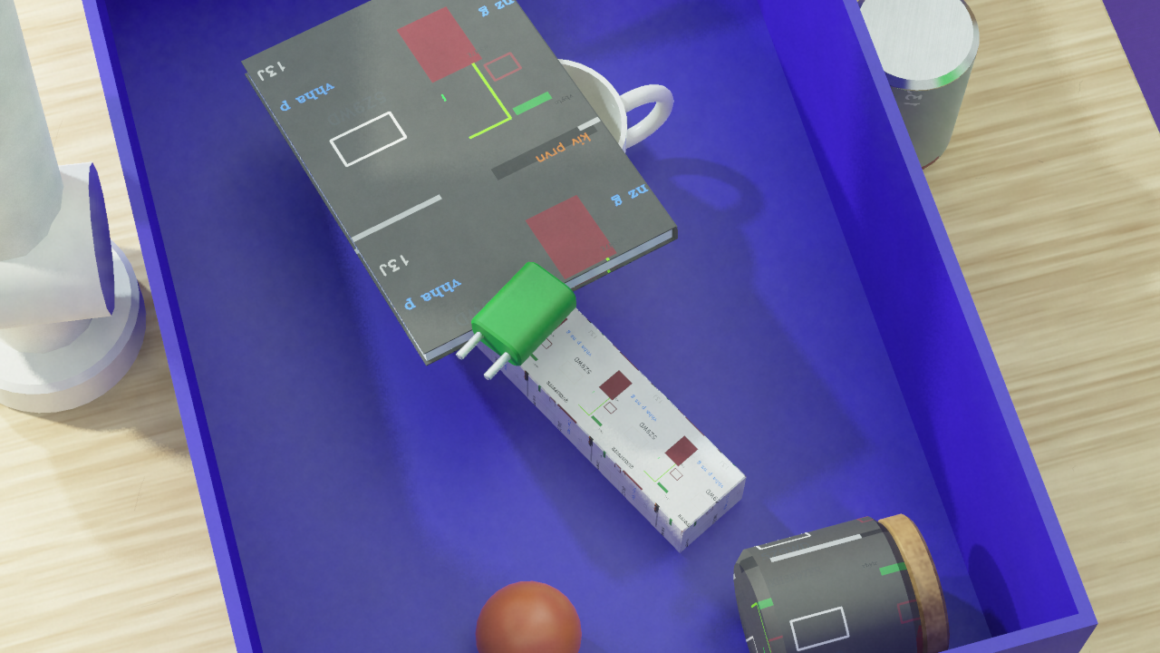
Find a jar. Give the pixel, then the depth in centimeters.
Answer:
(843, 591), 128.6 centimeters

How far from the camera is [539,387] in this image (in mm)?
1389

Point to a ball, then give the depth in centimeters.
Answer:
[528,621], 130.9 centimeters

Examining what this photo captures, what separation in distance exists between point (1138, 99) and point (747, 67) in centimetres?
23.8

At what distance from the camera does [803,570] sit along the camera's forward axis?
1293 mm

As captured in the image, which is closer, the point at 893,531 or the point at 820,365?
the point at 893,531

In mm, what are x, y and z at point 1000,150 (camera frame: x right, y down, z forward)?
(253, -106, 1497)

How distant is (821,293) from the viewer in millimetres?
1453

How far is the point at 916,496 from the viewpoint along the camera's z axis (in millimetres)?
1401

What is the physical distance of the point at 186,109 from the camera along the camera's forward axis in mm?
1498

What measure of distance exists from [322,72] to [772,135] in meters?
0.276

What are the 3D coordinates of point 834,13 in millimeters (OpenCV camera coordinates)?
(139, -171, 1365)

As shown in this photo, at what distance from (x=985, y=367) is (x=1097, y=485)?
19.3cm

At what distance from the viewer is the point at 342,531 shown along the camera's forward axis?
138.8 cm

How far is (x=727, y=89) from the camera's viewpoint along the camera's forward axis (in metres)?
1.509

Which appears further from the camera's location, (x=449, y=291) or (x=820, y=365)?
(x=820, y=365)

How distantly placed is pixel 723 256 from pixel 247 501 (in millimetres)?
311

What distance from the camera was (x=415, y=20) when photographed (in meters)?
1.429
